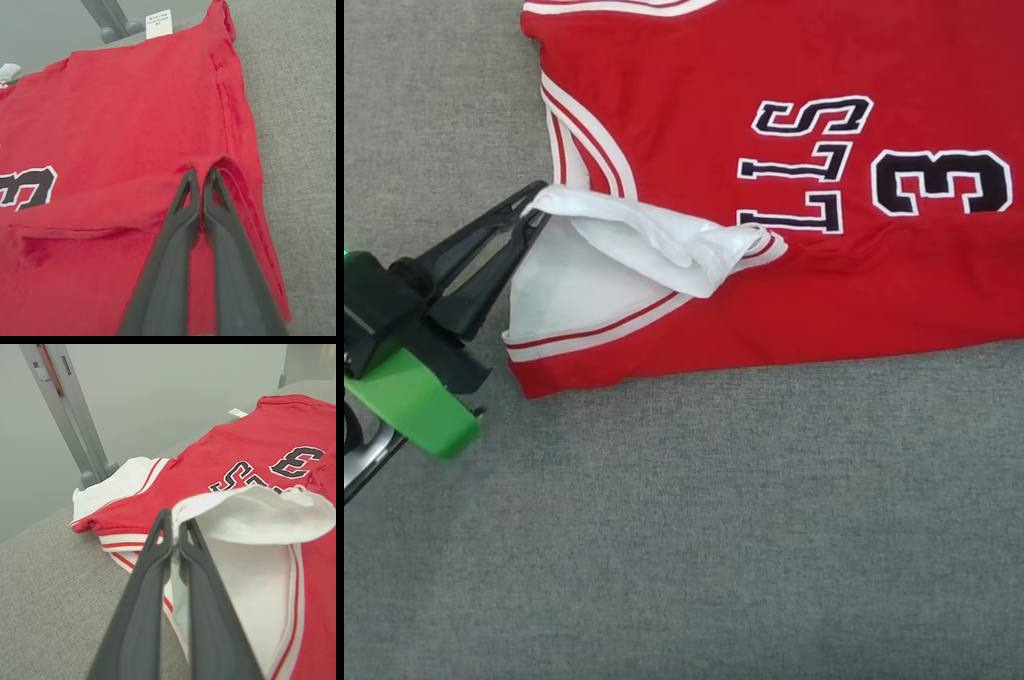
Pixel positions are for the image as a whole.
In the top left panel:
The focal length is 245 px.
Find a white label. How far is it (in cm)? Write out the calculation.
Pixel: (159, 23)
Edge pixels: (145, 27), (172, 21)
Size in pixels = sqrt((172 - 145)^2 + (27 - 21)^2) = 28 px
Real size ≈ 2.8 cm
Distance = focal length * real size / size in pixels = 245 * 2.8 / 28 = 24.5 cm
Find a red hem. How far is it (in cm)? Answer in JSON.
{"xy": [242, 178], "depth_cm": 11.9}
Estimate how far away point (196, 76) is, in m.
0.184
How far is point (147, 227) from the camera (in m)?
0.130
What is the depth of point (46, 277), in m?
0.140
